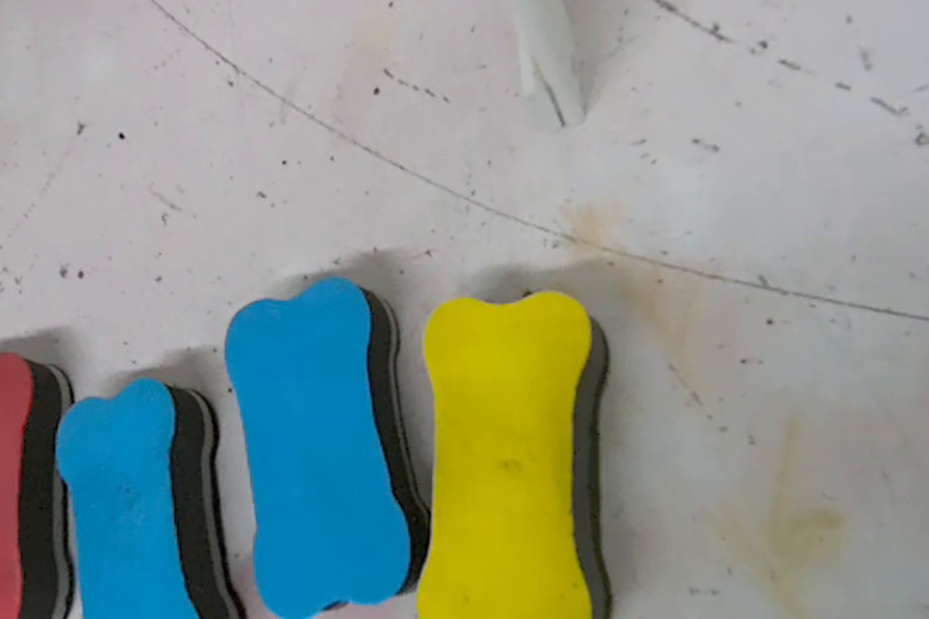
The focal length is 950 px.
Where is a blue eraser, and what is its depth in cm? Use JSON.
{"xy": [318, 343], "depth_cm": 22.4}
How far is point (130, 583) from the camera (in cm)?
23.0
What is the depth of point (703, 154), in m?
0.22
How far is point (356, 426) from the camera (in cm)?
21.5
